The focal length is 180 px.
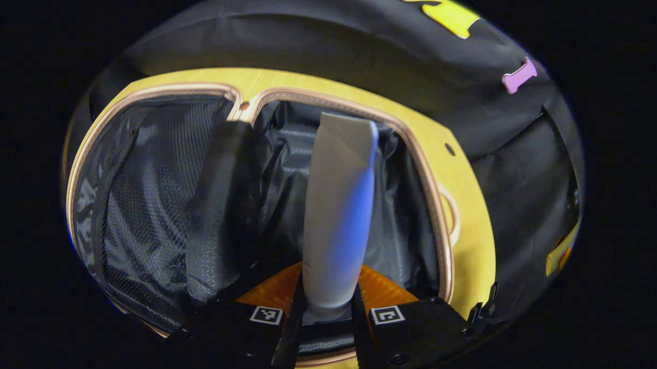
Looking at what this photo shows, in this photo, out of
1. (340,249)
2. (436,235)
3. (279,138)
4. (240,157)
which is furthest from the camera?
(279,138)

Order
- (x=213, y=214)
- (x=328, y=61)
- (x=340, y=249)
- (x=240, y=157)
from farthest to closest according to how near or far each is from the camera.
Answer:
(x=328, y=61)
(x=240, y=157)
(x=213, y=214)
(x=340, y=249)

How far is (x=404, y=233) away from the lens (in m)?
0.203

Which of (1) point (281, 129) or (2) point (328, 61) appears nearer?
(1) point (281, 129)

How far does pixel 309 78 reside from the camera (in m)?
0.316

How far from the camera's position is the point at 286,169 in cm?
20.4

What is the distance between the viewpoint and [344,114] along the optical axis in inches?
8.60

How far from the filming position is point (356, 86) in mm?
361

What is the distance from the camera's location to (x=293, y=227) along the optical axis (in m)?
0.174

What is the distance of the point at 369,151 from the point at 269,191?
0.474 feet

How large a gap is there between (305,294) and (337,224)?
0.228ft

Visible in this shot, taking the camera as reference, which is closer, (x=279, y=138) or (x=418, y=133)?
(x=279, y=138)

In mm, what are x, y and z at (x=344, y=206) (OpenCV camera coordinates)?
(6, 10, 69)

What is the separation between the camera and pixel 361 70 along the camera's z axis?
0.312 metres

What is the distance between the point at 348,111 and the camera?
219 millimetres

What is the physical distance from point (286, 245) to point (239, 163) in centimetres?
10.1

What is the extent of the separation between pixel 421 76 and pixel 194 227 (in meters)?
0.526

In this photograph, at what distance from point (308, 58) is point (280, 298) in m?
0.419

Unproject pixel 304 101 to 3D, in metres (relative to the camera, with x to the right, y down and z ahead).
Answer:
(-0.030, -0.118, 0.193)

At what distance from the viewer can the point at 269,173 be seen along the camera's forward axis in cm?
19.0

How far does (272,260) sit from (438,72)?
0.549m

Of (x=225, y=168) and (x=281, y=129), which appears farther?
(x=281, y=129)

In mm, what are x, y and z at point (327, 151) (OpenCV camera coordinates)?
(-1, -15, 70)
